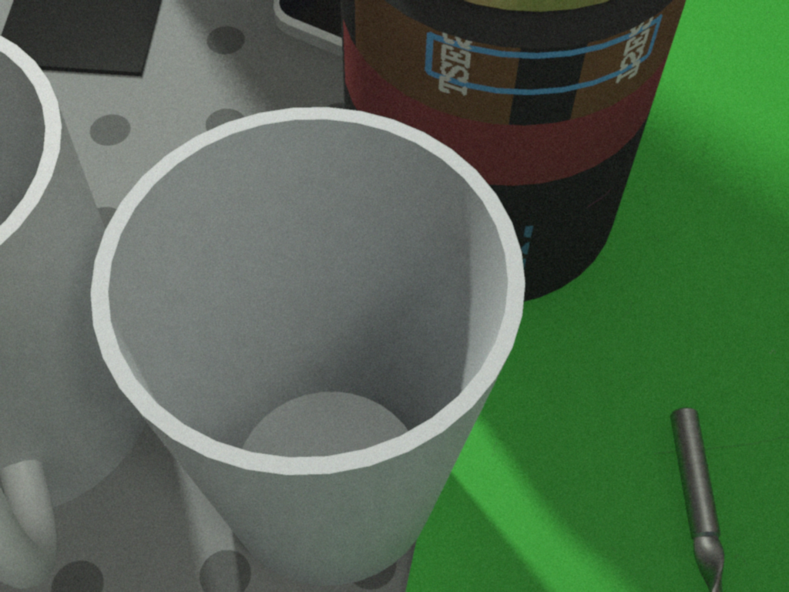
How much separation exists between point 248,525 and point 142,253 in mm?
59

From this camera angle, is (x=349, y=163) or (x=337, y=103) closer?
(x=349, y=163)

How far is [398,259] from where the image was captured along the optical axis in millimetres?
240

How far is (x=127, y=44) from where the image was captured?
0.362 metres

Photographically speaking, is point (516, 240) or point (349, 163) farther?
point (349, 163)

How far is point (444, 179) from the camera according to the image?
0.695 ft

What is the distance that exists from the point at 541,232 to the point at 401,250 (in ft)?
0.172

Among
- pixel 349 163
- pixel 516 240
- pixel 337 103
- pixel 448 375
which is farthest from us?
pixel 337 103

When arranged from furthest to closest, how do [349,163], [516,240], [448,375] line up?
[448,375]
[349,163]
[516,240]

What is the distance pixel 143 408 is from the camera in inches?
7.12

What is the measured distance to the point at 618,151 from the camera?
0.262m

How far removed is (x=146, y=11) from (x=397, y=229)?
0.596 ft

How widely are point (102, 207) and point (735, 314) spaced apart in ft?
0.623

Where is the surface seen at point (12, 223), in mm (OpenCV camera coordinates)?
(-70, -13, 200)

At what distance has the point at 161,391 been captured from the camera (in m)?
0.217

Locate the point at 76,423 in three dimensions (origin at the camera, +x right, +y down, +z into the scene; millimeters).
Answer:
(-75, 30, 257)

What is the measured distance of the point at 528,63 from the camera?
22.1cm

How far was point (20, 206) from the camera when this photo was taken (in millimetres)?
202

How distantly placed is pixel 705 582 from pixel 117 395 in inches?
6.03

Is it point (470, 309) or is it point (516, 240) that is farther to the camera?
point (470, 309)

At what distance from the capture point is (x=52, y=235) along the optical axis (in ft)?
0.694

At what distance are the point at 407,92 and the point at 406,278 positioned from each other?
41 mm

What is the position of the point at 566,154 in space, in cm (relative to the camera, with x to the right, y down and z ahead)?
(4.0, -3.2, 24.9)
